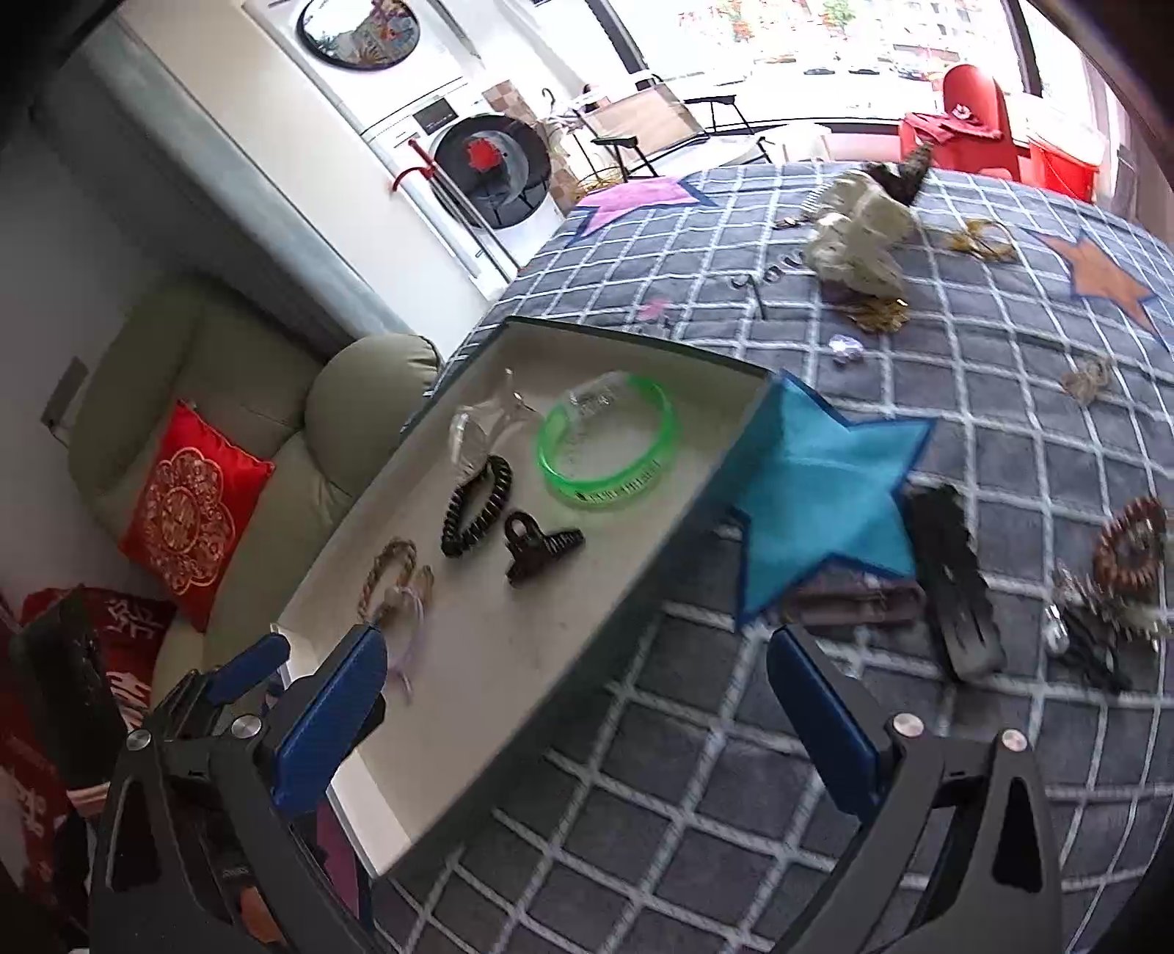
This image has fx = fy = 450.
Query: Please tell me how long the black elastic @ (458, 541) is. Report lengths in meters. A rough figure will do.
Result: 0.06
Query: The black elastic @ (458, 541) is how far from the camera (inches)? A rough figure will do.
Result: 9
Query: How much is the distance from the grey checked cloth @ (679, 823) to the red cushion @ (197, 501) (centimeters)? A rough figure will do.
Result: 102
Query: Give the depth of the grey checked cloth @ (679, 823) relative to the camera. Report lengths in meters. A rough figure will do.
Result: 0.13
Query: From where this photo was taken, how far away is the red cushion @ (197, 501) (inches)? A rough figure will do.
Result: 28
